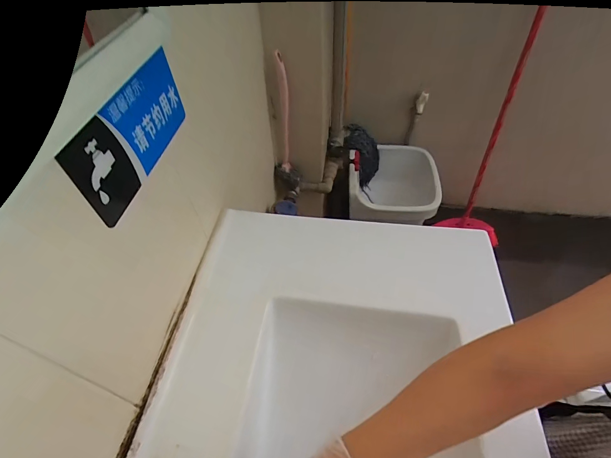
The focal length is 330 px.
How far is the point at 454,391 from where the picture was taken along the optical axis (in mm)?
299

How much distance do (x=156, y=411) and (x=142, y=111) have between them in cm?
34.3

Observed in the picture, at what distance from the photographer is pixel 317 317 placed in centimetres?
47.2

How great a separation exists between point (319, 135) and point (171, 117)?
1.871 ft

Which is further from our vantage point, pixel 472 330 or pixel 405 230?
pixel 472 330

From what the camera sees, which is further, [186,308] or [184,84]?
[184,84]

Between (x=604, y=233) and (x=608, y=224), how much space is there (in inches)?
2.25

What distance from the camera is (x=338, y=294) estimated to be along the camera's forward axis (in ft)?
2.148

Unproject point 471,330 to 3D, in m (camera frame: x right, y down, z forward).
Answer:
(0.327, 0.198, 0.641)

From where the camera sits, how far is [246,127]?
90.8 centimetres

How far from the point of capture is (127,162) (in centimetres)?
32.6

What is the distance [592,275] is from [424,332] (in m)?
1.463

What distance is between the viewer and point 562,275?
1420 millimetres

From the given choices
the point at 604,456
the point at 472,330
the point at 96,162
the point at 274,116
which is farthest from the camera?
the point at 274,116

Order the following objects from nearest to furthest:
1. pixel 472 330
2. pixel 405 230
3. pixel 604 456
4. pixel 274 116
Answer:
pixel 604 456 < pixel 405 230 < pixel 472 330 < pixel 274 116

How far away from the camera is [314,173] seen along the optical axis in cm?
100.9

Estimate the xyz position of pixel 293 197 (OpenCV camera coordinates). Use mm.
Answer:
(-35, -96, 1004)

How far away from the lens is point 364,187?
54.73 inches

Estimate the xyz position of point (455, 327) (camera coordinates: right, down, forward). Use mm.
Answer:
(202, 132, 440)

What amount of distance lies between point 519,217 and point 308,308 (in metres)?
1.403

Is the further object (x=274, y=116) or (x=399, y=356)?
(x=274, y=116)

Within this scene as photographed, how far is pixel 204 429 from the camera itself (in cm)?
39.6

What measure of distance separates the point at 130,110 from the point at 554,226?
1.720m
